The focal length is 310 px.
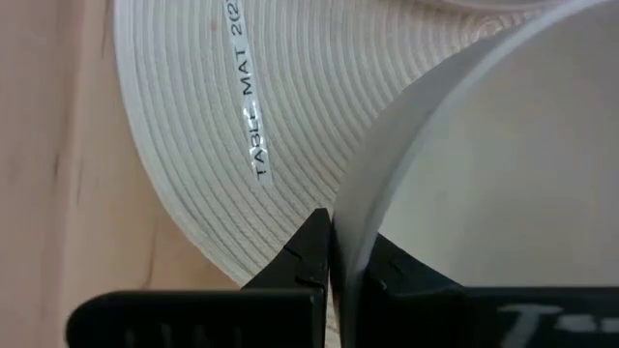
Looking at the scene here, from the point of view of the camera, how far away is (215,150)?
159 mm

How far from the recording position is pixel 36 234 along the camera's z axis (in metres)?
0.158

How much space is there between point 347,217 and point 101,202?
0.446 feet

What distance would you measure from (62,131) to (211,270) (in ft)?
0.336

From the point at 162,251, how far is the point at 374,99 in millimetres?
134

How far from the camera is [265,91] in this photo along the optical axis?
6.24 inches

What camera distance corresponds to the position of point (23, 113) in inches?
6.14

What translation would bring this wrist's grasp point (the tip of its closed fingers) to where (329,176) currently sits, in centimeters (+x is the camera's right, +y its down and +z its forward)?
(0.0, -1.8, 5.3)

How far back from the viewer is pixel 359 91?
160 mm

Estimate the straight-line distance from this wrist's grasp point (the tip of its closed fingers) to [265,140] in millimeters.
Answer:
70

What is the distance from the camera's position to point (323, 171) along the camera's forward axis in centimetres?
16.1

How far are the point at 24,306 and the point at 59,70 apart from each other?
12.2 cm

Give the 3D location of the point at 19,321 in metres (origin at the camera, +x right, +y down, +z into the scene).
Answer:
(-0.149, 0.075, 0.160)

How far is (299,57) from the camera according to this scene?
0.158 meters

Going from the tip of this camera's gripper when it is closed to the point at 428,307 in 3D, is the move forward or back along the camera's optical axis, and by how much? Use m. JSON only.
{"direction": "back", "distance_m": 0.067}

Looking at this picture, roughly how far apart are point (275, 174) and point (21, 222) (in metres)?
0.131

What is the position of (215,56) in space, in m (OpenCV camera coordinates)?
(-0.047, -0.059, 0.157)

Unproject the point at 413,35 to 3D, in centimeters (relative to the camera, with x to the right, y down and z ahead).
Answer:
(5.3, -7.1, 16.0)

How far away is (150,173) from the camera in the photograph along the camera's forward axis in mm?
158

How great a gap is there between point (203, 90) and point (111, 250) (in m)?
0.095

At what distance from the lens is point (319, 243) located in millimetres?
78

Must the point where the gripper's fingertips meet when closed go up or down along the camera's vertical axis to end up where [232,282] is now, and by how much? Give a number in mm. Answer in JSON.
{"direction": "down", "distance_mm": 38}
